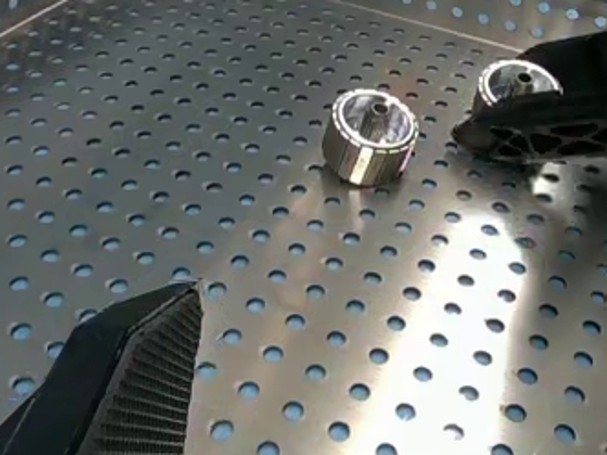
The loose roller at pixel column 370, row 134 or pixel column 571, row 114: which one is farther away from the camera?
the loose roller at pixel column 370, row 134
